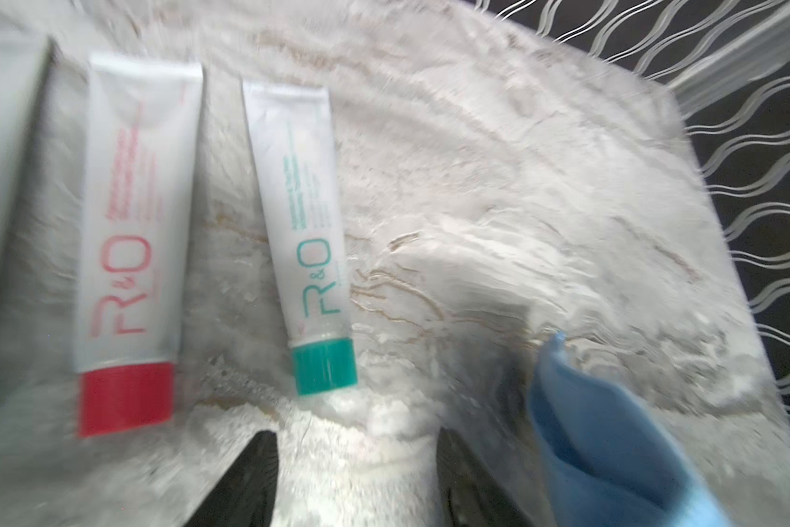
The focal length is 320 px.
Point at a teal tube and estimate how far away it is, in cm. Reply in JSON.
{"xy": [299, 221], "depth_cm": 15.2}
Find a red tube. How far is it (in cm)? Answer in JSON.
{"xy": [133, 236], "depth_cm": 12.3}
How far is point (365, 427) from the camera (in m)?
0.160
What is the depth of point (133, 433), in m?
0.127
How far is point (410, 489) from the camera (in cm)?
16.0
